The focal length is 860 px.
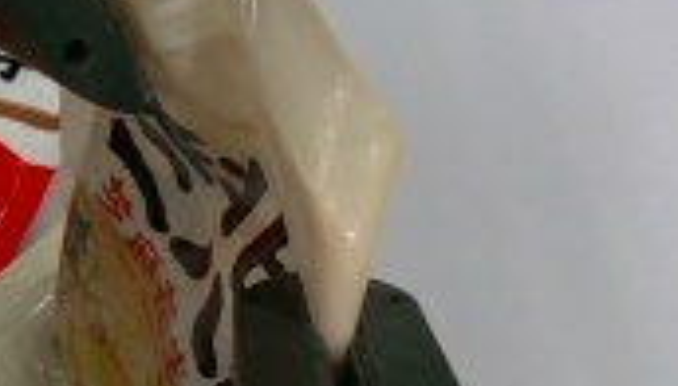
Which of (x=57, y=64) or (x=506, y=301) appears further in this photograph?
(x=506, y=301)

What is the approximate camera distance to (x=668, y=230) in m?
0.341

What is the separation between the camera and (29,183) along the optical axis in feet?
0.828

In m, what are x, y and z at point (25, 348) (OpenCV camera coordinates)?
(-0.086, 0.043, 0.226)

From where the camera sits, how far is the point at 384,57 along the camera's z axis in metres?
0.329

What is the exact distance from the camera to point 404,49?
0.333m

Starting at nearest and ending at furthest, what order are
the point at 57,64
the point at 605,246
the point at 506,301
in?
the point at 57,64 < the point at 506,301 < the point at 605,246

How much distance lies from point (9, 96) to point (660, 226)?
0.790 feet

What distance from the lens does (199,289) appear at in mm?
102

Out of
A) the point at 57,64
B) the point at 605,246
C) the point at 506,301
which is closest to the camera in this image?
the point at 57,64

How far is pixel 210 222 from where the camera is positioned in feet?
0.313

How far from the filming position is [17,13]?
0.266 feet

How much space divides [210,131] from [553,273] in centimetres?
25.2

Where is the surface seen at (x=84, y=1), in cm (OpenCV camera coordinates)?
(-2.5, -1.9, 8.4)

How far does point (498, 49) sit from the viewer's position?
0.347 m

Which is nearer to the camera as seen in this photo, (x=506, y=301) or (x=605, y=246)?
(x=506, y=301)

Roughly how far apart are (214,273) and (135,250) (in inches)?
0.92

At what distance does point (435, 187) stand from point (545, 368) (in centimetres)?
7.4

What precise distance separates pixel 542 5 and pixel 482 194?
0.295 ft

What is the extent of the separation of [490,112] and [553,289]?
0.071m

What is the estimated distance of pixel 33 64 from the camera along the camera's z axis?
3.50 inches

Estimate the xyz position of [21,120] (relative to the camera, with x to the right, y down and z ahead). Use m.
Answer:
(-0.098, -0.023, 0.259)
